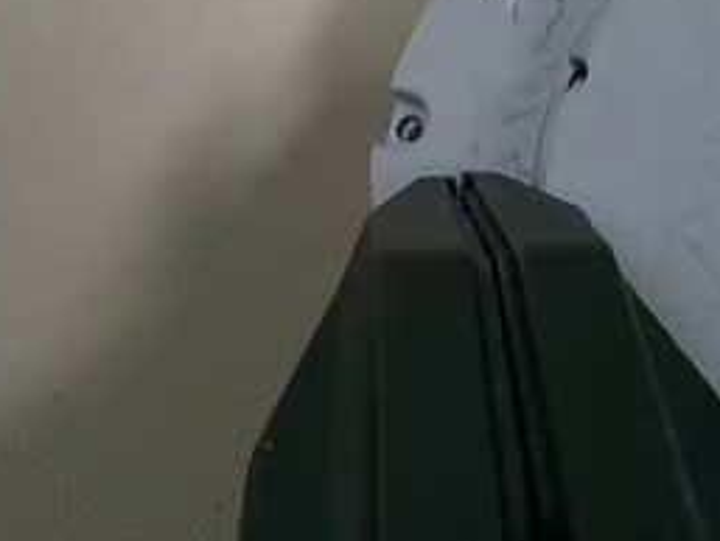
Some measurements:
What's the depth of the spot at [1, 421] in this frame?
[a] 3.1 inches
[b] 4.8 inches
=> [b]
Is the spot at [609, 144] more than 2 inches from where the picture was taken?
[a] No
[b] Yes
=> [b]
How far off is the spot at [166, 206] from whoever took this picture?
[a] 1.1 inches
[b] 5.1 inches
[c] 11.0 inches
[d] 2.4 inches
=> [b]
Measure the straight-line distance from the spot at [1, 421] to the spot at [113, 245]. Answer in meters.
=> 0.023 meters
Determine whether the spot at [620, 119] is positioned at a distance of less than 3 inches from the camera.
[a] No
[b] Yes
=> [a]
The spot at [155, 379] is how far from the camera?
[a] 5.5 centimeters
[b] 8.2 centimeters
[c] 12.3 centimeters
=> [c]
